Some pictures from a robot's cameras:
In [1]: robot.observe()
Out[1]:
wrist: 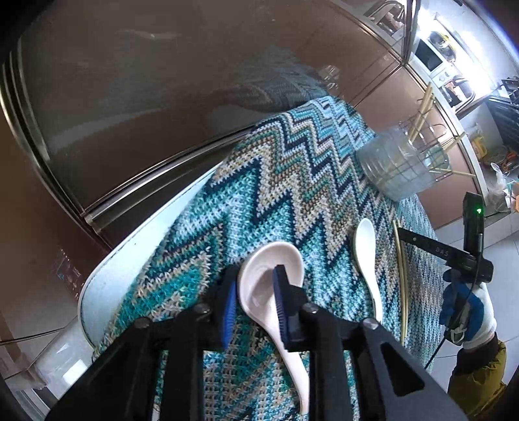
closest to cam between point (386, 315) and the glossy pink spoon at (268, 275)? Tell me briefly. The glossy pink spoon at (268, 275) is closer to the camera.
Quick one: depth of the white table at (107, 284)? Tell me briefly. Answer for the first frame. Close to 8.9cm.
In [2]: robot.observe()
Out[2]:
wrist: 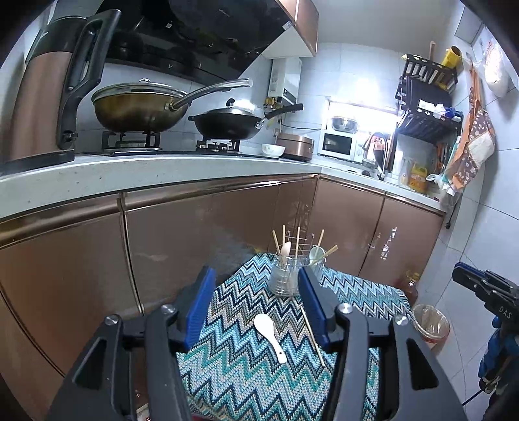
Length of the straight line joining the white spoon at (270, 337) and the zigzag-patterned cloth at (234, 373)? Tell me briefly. It comes to 11.9cm.
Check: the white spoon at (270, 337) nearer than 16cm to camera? No
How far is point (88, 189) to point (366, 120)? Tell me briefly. It's about 193.6cm.
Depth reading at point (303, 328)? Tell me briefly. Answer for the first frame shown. The camera is 7.2cm from point (303, 328).
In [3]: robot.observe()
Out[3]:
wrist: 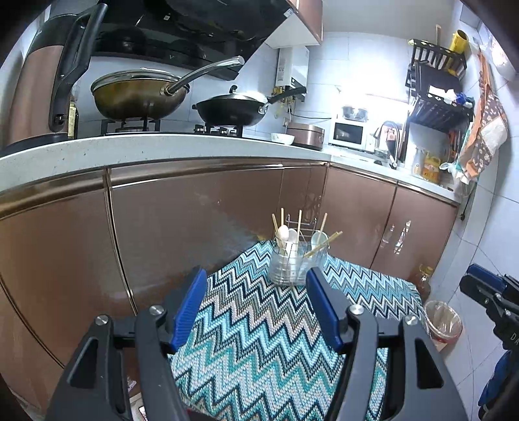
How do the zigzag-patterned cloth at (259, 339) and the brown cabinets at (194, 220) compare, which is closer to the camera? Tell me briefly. Going with the zigzag-patterned cloth.
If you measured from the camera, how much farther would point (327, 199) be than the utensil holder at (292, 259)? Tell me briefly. Depth difference is 76.0cm.
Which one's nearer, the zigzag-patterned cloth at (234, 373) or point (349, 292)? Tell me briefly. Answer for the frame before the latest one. I'd say the zigzag-patterned cloth at (234, 373).
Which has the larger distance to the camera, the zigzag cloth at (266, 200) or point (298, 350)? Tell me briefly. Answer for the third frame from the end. I think the zigzag cloth at (266, 200).
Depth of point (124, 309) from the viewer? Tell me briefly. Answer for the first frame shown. Approximately 8.1cm.
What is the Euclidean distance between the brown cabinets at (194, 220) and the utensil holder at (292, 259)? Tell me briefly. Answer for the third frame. Just about 24.4cm.
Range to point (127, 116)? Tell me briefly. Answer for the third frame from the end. Close to 9.9cm.
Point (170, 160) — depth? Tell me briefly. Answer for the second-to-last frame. The camera is 30.5cm from point (170, 160).
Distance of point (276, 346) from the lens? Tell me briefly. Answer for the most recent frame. It's about 31.8cm away.
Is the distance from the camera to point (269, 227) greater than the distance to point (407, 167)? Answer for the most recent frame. No
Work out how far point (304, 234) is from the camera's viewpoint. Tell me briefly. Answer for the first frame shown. It's 16.3cm away.
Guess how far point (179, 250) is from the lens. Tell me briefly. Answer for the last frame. About 41.6cm from the camera.
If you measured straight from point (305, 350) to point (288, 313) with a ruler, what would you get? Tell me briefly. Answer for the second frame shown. The distance is about 12.4cm.
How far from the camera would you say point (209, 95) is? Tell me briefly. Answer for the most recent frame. 95.3cm or so.
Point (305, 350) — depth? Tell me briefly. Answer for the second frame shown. The depth is 35.1cm.
